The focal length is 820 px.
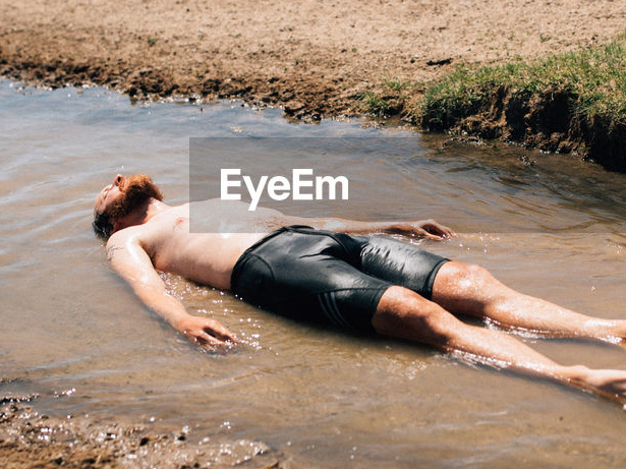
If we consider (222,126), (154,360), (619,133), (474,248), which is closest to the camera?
(154,360)

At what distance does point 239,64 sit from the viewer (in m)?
8.55

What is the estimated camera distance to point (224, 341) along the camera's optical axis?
4.05 meters

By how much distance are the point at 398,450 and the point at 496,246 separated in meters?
2.12

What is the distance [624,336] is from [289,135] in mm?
4004

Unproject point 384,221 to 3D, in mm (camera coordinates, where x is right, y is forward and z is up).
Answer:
(496, 5604, 94)

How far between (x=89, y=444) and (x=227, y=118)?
4.62 meters

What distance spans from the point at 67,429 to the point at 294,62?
5.57 metres

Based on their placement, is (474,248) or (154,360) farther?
(474,248)

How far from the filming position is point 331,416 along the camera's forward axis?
349 cm

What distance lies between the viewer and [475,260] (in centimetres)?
488

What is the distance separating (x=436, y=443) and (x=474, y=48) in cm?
547

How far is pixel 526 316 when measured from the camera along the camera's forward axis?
403cm

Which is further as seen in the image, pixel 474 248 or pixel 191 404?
pixel 474 248

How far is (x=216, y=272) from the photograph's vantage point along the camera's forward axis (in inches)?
182

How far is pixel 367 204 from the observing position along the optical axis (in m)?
5.83

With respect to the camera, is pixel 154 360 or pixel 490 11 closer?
pixel 154 360

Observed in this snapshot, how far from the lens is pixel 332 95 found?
774 cm

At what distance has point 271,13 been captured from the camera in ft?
31.6

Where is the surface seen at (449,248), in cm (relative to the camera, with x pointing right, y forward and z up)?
(85, 503, -9)

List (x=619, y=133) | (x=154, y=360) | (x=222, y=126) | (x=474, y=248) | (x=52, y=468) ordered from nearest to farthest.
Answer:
(x=52, y=468) < (x=154, y=360) < (x=474, y=248) < (x=619, y=133) < (x=222, y=126)

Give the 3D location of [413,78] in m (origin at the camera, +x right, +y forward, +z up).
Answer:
(0.96, 7.61, 1.48)

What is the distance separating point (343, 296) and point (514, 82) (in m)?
3.58
